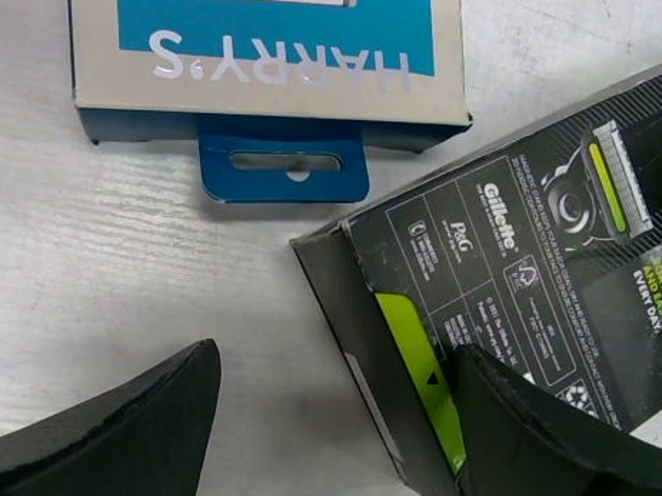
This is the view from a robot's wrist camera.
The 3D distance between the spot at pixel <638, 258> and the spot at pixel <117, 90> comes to 6 inches.
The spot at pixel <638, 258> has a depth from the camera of 7 inches.
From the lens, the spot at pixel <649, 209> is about 7 inches away.
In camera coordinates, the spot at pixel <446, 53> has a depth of 7 inches.
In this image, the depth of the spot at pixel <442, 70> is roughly 7 inches.
